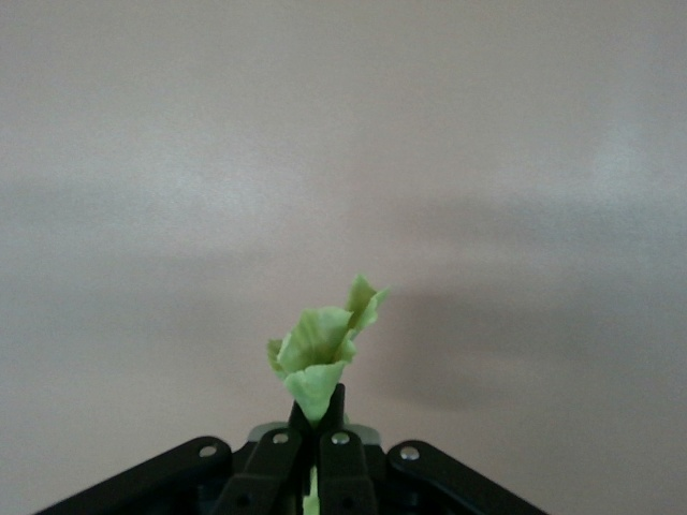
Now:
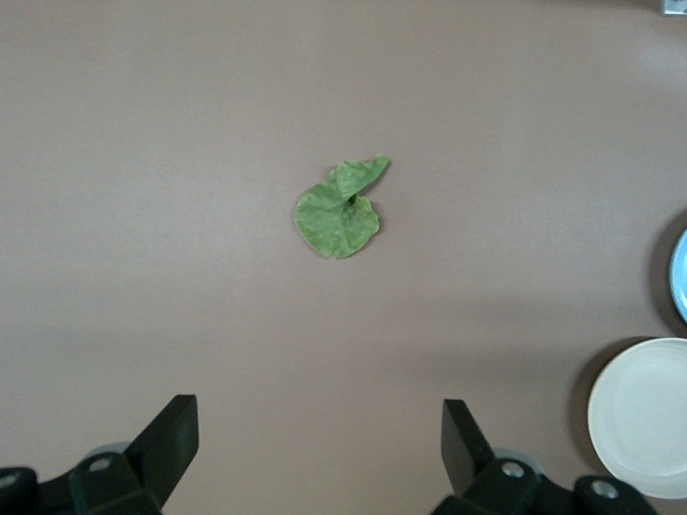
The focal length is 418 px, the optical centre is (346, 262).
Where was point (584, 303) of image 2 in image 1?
out of view
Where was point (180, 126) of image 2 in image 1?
[51, 155]
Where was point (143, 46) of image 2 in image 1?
out of view
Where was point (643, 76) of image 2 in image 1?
out of view
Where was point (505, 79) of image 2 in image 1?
[616, 70]
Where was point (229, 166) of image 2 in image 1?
[134, 224]
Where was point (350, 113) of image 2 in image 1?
[336, 132]
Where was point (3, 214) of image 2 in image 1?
out of view
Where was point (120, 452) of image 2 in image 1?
on the gripper
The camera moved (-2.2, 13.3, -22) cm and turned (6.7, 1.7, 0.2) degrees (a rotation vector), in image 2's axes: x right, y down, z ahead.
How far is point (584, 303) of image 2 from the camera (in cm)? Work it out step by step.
In image 1: out of view, so can't triangulate
Depth ≈ 53.1 cm
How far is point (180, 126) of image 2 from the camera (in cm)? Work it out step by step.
In image 1: (51, 155)
Lens distortion: small
Corrected for the turn = (51, 155) rotated by (-6.7, -1.7, -0.2) degrees = (39, 205)
Parallax in x = 39 - 180 = -141 px
Pixels from centre = 39 - 346 = -307 px
Depth = (focal length · move right - pixels from centre · move ahead) / parallax = (418 · (-2.2) - (-307) · (-22)) / (-141) = (-919.6 - 6754) / (-141) = -7673.6 / (-141) = 54.4 cm
